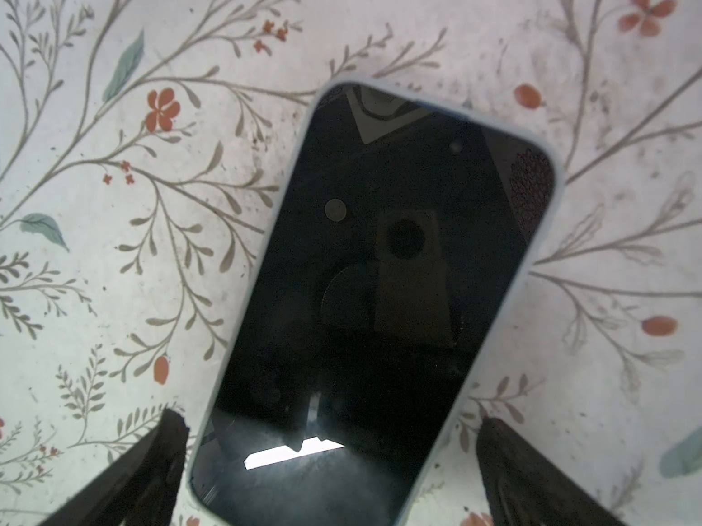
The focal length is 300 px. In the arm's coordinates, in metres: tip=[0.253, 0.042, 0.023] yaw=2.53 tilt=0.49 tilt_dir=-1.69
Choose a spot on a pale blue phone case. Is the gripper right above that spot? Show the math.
Pale blue phone case: pixel (544, 225)
Spot straight below the gripper: (335, 425)
Gap right in the picture ≈ 0.060 m
Gap up in the picture ≈ 0.061 m
Picture right, in the arm's axes = (cos(yaw), sin(yaw)) = (cos(2.53), sin(2.53)) = (-0.819, 0.574)
Picture up, in the arm's axes = (-sin(yaw), cos(yaw)) = (-0.574, -0.819)
Move = gap right × picture right + gap up × picture up = 0.060 × (-0.819, 0.574) + 0.061 × (-0.574, -0.819) = (-0.084, -0.016) m
New position = tip + move = (0.253, 0.042) + (-0.084, -0.016) = (0.169, 0.026) m
Length of the move = √((-0.084)² + (-0.016)²) = 0.086 m
Lined up (within 0.02 m)? 0.086 ≥ 0.02, so no
